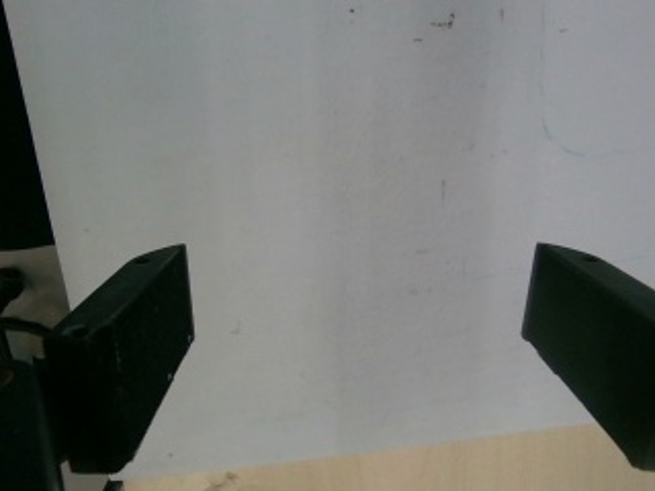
From the camera's point of view, which is nearer: pixel [565, 213] or pixel [107, 338]?
Answer:
Pixel [107, 338] is the nearer one.
how far is pixel [535, 46] from pixel [17, 183] in real life
Answer:
About 0.376 meters, straight-line.
Tell me how far it is between pixel [565, 213] and pixel [445, 340].
Answer:
About 0.114 meters.
Work out whether pixel [535, 46] or pixel [17, 183] is the more distant one.
Answer:
Pixel [17, 183] sits farther back.
Given 0.1 meters, is pixel [445, 340] nearer the camera than that?
Answer:
No
how far is pixel [107, 338] from pixel [615, 183] in real life
Answer:
My estimate is 0.318 meters.
depth from camera for pixel [615, 183]
Answer:
Depth: 0.290 meters.
What's the depth to pixel [488, 311]?
Answer:
0.298 meters from the camera.
